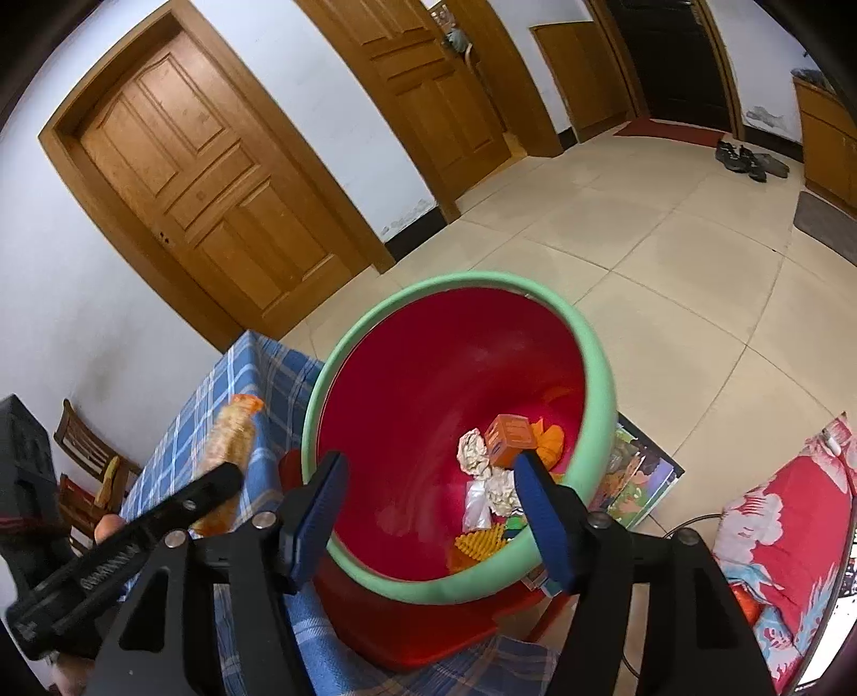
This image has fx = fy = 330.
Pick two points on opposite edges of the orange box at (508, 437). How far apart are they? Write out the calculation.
Actual size ≈ 6.5 cm
Opposite edges: (488, 454), (528, 422)
Apparent size = √((528 − 488)² + (454 − 422)²) = 51 px
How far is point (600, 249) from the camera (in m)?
0.985
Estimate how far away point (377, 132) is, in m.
1.210
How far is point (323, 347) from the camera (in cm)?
146.9
